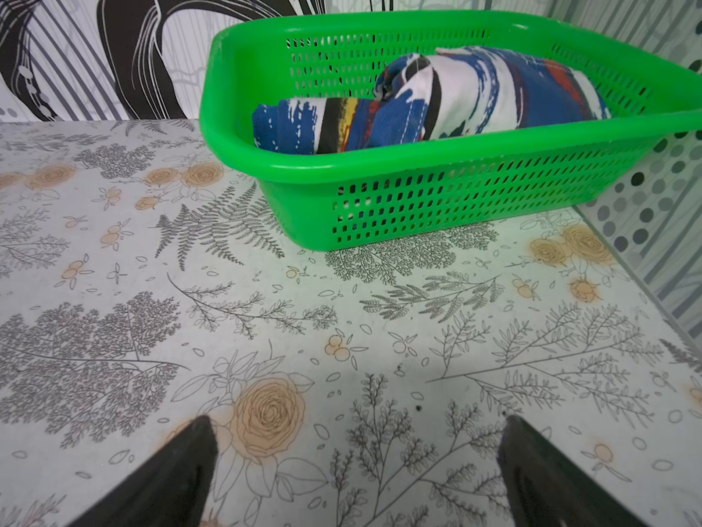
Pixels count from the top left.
**Question:** Along the gripper's pointing direction, how far is the fingertip plane from the cloth located at (471, 90)? Answer in mm. Tell me briefly.
**Answer:** 152 millimeters.

**Question:** L/R offset to the cloth located at (471, 90) from the tips? Answer in mm. Tell me briefly.
**Answer:** Roughly 71 millimeters to the right.

**Question:** The green plastic basket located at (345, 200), left or right of the fingertips, and how much? Answer in mm. Reply in plain English.
**Answer:** Roughly 9 millimeters to the left for the green plastic basket.

